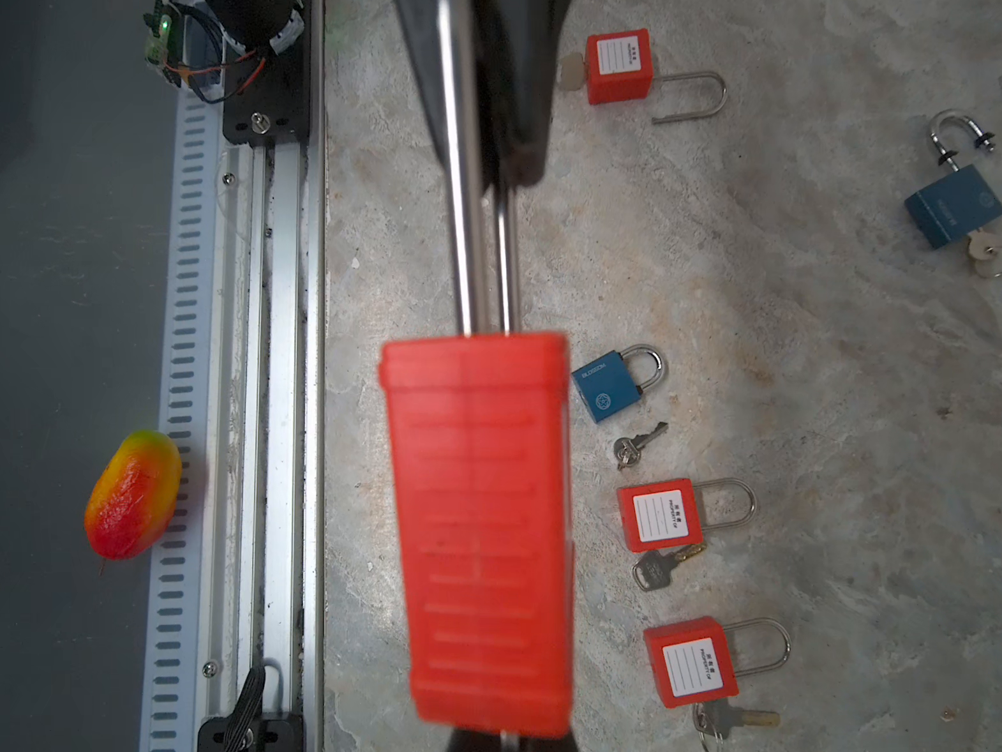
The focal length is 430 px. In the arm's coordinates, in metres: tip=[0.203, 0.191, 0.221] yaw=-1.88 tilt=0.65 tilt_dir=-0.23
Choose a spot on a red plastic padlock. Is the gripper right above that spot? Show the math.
Red plastic padlock: pixel (505, 682)
Going straight down, the gripper lands at: (512, 545)
Gap right in the picture ≈ 0.005 m
Gap up in the picture ≈ 0.012 m (as if seen from straight overhead; perspective puts the point's pixel below the landing spot)
Picture right, in the arm's axes = (cos(yaw), sin(yaw)) = (cos(-1.88), sin(-1.88)) = (-0.304, -0.953)
Picture up, in the arm's axes = (-sin(yaw), cos(yaw)) = (0.953, -0.304)
Move = gap right × picture right + gap up × picture up = 0.005 × (-0.304, -0.953) + 0.012 × (0.953, -0.304) = (0.010, -0.008) m
Goal = tip + move = (0.203, 0.191) + (0.010, -0.008) = (0.213, 0.183) m
Distance to move = √(0.010² + (-0.008)²) = 0.013 m
Lined up (within 0.02 m)? 0.013 < 0.02, so yes
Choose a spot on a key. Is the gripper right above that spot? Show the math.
Key: pixel (650, 572)
Going straight down, the gripper lands at: (512, 545)
Gap right in the picture ≈ 0.093 m
Gap up in the picture ≈ -0.016 m
Picture right, in the arm's axes = (cos(yaw), sin(yaw)) = (cos(-1.88), sin(-1.88)) = (-0.304, -0.953)
Picture up, in the arm's axes = (-sin(yaw), cos(yaw)) = (0.953, -0.304)
Move = gap right × picture right + gap up × picture up = 0.093 × (-0.304, -0.953) + (-0.016) × (0.953, -0.304) = (-0.044, -0.084) m
Goal = tip + move = (0.203, 0.191) + (-0.044, -0.084) = (0.159, 0.107) m
Distance to move = √((-0.044)² + (-0.084)²) = 0.095 m
Lined up (within 0.02 m)? 0.095 ≥ 0.02, so no
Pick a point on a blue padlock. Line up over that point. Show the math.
Blue padlock: pixel (607, 389)
Going straight down, the gripper lands at: (512, 545)
Gap right in the picture ≈ 0.067 m
Gap up in the picture ≈ 0.099 m
Picture right, in the arm's axes = (cos(yaw), sin(yaw)) = (cos(-1.88), sin(-1.88)) = (-0.304, -0.953)
Picture up, in the arm's axes = (-sin(yaw), cos(yaw)) = (0.953, -0.304)
Move = gap right × picture right + gap up × picture up = 0.067 × (-0.304, -0.953) + 0.099 × (0.953, -0.304) = (0.074, -0.094) m
Goal = tip + move = (0.203, 0.191) + (0.074, -0.094) = (0.277, 0.097) m
Distance to move = √(0.074² + (-0.094)²) = 0.120 m
Lined up already (within 0.02 m)? 0.120 ≥ 0.02, so no
